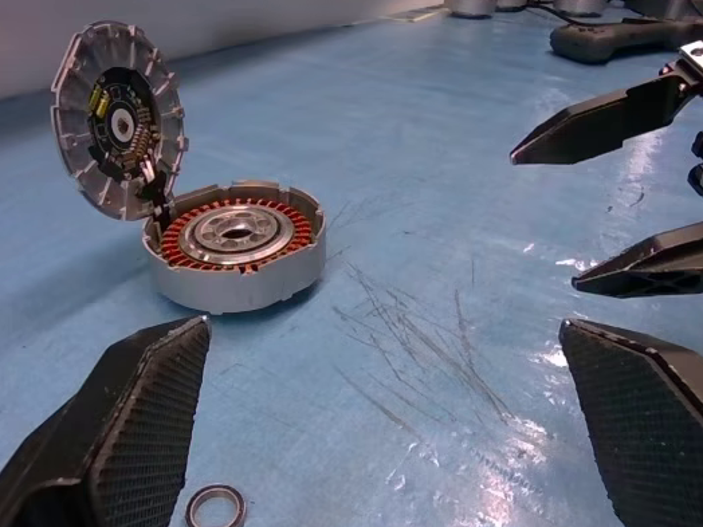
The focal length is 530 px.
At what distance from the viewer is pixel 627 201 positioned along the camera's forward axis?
38.3 cm

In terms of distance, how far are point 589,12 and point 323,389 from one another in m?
0.959

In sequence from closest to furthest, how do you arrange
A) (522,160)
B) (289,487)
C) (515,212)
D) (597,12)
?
(289,487) → (522,160) → (515,212) → (597,12)

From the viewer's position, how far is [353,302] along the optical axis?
0.906 ft

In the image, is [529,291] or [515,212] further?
[515,212]

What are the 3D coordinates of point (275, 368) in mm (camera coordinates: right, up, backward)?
(-34, -47, -234)

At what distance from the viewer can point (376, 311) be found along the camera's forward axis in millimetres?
270

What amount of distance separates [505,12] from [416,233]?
0.859 m

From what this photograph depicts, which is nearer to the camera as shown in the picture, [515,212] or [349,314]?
[349,314]

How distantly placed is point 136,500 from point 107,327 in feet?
0.676

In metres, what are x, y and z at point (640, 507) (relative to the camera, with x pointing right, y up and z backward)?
(0.044, -0.037, -0.079)

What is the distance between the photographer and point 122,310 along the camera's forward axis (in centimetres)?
26.6

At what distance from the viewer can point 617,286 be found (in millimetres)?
195

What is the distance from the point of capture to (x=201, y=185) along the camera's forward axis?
386 millimetres

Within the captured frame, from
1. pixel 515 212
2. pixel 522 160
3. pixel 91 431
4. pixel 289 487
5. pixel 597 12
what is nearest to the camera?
pixel 91 431

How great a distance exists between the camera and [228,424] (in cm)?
20.7

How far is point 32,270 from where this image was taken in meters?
0.294

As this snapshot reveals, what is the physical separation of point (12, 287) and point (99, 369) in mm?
251

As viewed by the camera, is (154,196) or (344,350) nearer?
(344,350)

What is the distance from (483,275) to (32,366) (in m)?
0.231

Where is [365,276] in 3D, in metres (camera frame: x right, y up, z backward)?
(0.008, -0.008, -0.295)

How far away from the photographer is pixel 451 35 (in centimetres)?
86.1

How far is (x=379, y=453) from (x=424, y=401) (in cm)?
3.4
